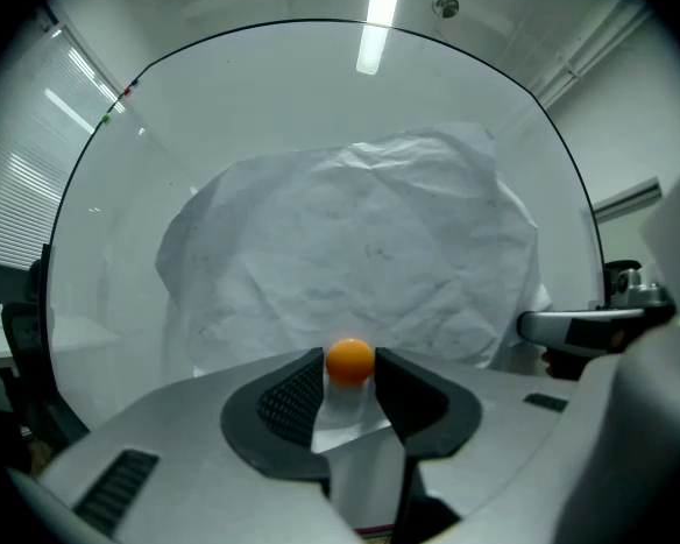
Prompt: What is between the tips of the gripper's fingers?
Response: An orange ball

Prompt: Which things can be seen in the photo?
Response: Gripper, small ball, crumpled sheet, whiteboard, ceiling light, window blinds

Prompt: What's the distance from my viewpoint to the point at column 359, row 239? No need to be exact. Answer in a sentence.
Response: I'd say 113 millimeters.

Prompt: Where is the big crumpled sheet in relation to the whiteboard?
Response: The crumpled sheet is in front of the whiteboard.

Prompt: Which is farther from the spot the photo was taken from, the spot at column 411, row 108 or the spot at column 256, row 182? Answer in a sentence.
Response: The spot at column 411, row 108 is further.

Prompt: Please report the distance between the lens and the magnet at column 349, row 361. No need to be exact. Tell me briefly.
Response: Looks like 104 millimeters.

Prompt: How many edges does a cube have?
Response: Twelve

